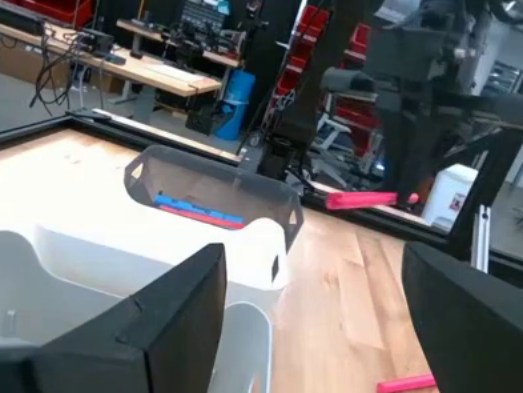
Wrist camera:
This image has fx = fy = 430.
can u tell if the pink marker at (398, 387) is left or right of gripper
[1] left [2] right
[2] right
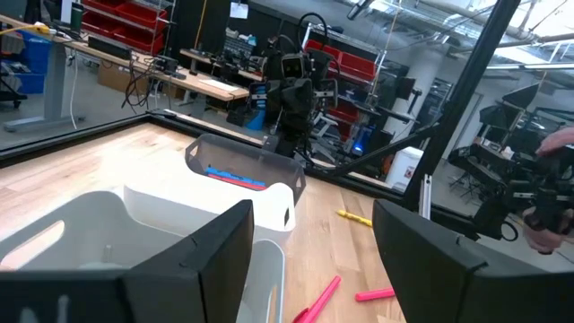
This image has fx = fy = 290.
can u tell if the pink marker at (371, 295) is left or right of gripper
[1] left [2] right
[2] right
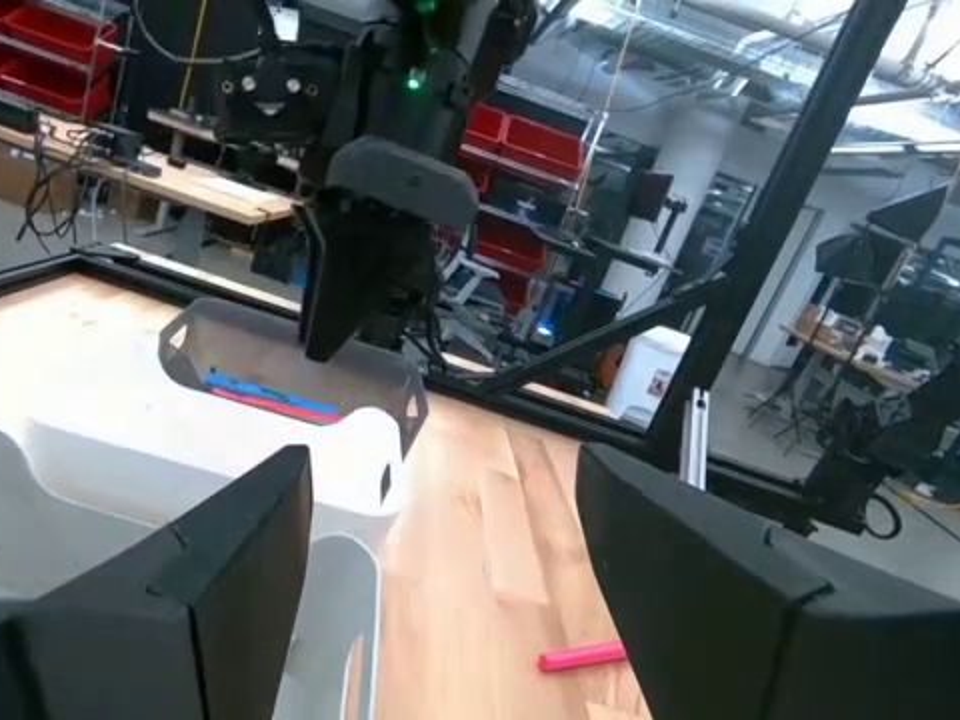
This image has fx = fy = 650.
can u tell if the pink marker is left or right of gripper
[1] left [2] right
[2] right
